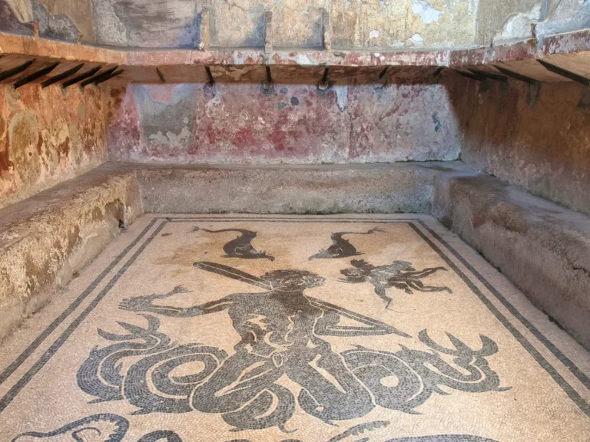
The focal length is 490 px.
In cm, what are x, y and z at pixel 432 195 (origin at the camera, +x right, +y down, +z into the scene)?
(131, -24, 472)

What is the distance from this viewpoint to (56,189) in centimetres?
365

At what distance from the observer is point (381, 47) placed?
15.2 ft

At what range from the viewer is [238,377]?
2.12 meters

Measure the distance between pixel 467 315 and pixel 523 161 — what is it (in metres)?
1.65

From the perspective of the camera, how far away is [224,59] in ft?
13.5

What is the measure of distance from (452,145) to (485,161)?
606 mm

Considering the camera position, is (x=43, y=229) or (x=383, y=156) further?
(x=383, y=156)

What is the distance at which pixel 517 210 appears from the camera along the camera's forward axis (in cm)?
326

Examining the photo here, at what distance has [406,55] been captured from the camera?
4.24 metres

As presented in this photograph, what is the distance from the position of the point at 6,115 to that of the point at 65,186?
777 mm

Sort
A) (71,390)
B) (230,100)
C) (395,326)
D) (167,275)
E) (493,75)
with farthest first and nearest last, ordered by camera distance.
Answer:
(230,100) > (493,75) > (167,275) > (395,326) > (71,390)

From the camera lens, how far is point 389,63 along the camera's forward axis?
4250 millimetres

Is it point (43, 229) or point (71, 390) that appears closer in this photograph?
point (71, 390)

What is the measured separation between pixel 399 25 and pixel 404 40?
138 mm

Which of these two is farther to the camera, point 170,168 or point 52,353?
point 170,168

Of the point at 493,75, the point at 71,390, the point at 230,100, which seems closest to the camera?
the point at 71,390

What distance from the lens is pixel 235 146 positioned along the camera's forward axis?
16.4 ft

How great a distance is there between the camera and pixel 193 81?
4.75 meters

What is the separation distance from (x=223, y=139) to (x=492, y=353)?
342 cm

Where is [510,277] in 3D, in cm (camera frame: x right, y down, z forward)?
(138, 36, 321)

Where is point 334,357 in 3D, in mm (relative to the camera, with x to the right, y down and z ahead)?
(182, 639, 2287)

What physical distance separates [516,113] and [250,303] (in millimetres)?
2625
